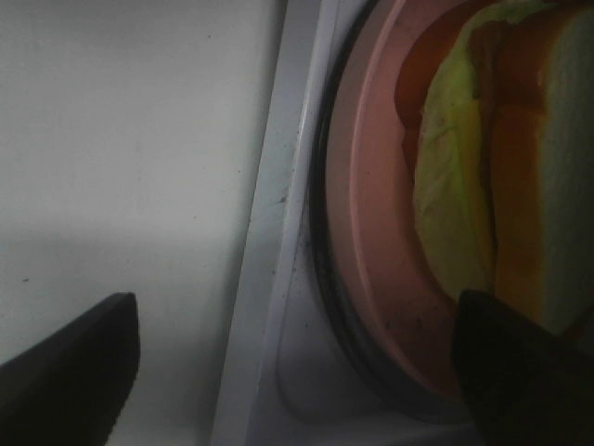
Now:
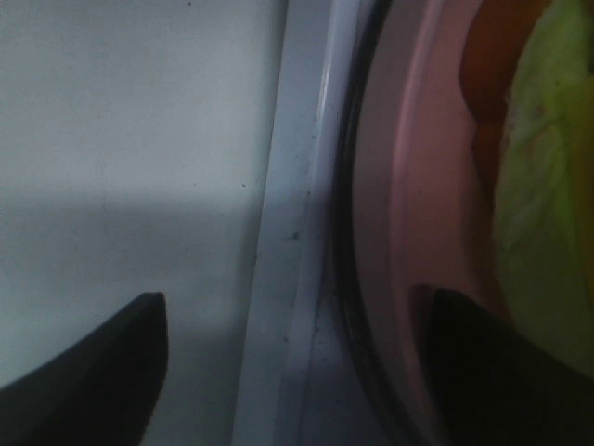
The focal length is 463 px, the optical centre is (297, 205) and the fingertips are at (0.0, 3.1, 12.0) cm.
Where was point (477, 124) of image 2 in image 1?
[405, 130]
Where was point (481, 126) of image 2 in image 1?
[408, 131]
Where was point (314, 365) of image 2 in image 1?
[291, 296]
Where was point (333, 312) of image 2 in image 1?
[307, 258]
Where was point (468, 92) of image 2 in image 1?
[399, 108]
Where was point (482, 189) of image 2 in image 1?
[408, 174]
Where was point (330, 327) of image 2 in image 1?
[303, 270]
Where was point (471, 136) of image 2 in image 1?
[401, 138]
